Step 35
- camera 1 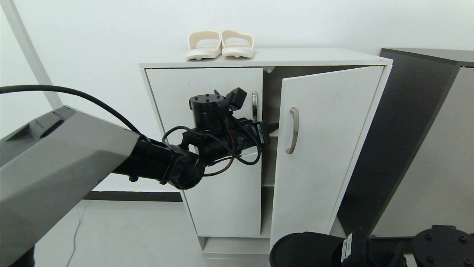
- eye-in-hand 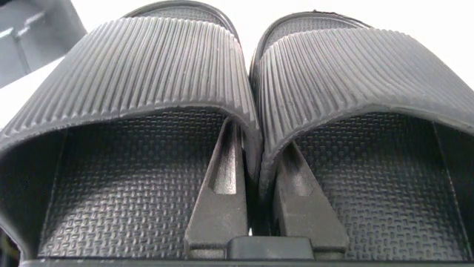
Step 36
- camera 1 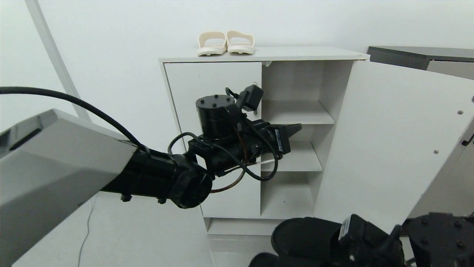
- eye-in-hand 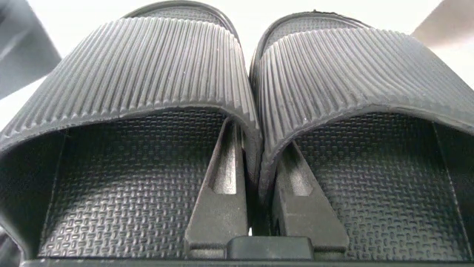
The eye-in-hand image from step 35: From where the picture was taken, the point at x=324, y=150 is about 11 cm away.
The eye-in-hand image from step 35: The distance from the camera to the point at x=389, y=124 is 12 cm.
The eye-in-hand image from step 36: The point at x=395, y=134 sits 12 cm from the camera.
